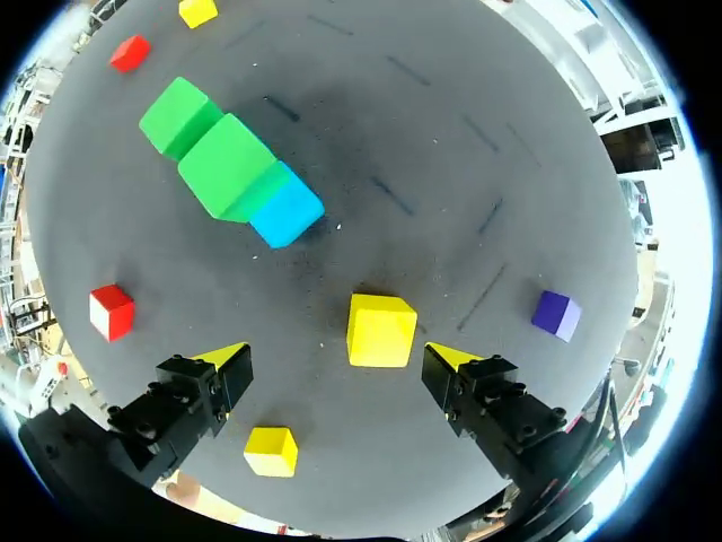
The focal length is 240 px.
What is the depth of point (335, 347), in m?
0.138
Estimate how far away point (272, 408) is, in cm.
14.1
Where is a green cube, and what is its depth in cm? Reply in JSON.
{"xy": [184, 113], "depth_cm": 6.5}
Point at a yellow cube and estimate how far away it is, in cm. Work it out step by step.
Location: (381, 322)
Edge pixels: (349, 328), (413, 335)
Size in pixels = √((413 - 349)² + (335 - 328)²) = 64 px
Physical size ≈ 3.0 cm
Depth = focal length · physical size / size in pixels = 240 · 3.0 / 64 = 11.2 cm
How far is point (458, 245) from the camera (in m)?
0.134
